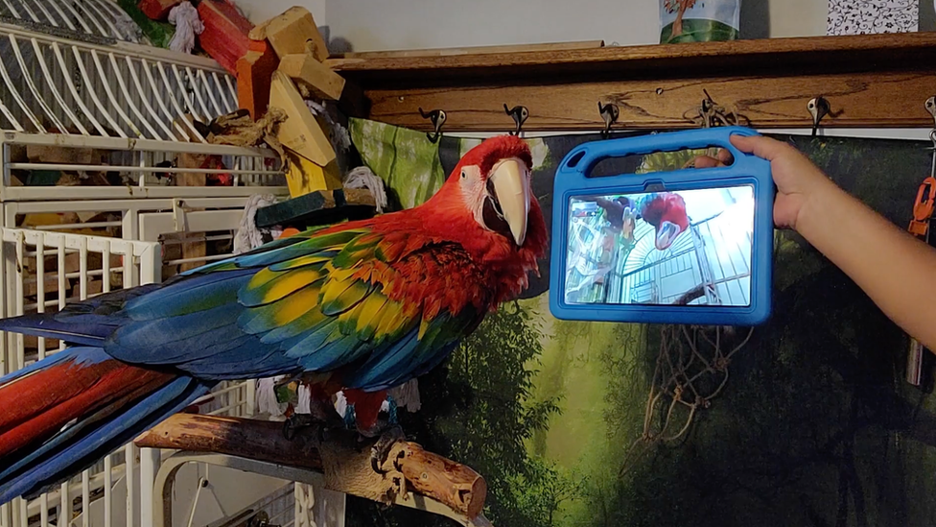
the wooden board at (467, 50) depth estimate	130.1 centimetres
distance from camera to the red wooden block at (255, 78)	123.9 centimetres
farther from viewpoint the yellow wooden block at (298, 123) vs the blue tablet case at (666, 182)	the yellow wooden block
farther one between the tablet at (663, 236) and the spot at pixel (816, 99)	the spot at pixel (816, 99)
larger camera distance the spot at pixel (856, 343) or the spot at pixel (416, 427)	the spot at pixel (416, 427)
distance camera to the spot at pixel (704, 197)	94.0 centimetres
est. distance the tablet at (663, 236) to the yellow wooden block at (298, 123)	55.8 centimetres
